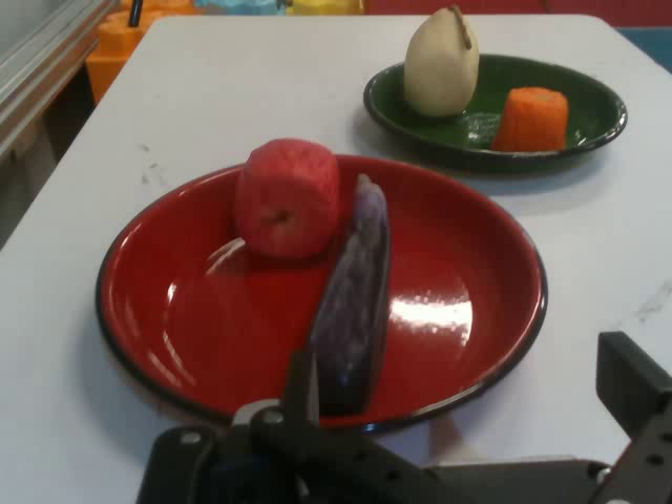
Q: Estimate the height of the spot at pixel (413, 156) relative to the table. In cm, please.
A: Its height is 0.0 cm.
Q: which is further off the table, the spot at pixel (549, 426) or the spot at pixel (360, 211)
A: The spot at pixel (360, 211) is higher.
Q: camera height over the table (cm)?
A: It's 24.6 cm up.
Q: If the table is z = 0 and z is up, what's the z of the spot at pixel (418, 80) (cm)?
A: It's 4.2 cm up.
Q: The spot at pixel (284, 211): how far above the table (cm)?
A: It's 4.1 cm up.
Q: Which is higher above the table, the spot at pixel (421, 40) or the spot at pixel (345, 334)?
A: It's the spot at pixel (421, 40).
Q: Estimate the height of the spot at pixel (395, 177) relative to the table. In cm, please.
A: Its height is 3.0 cm.
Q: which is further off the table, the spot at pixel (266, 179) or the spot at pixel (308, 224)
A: It's the spot at pixel (266, 179).
